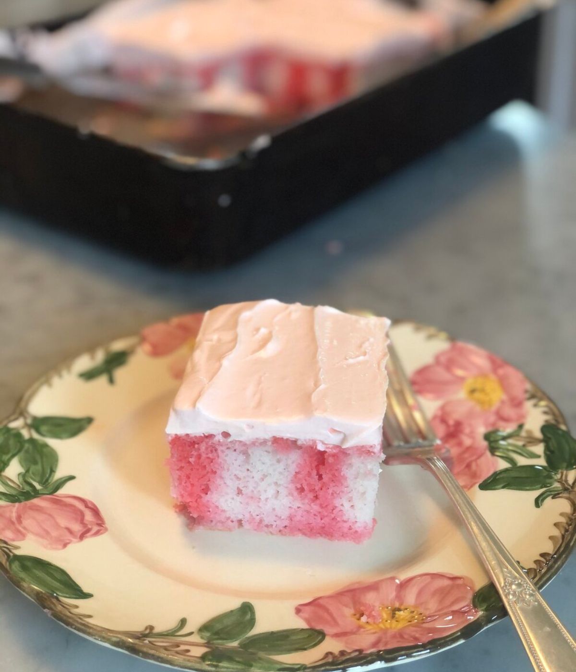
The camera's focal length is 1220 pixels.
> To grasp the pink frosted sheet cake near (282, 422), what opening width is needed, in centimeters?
Something like 7.1cm.
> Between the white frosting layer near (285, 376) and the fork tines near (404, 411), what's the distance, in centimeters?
It's about 6.7cm.
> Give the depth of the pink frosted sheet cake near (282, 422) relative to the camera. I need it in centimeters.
Maybe 39.3cm.
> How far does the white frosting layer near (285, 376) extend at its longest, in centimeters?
Around 6.8cm long.
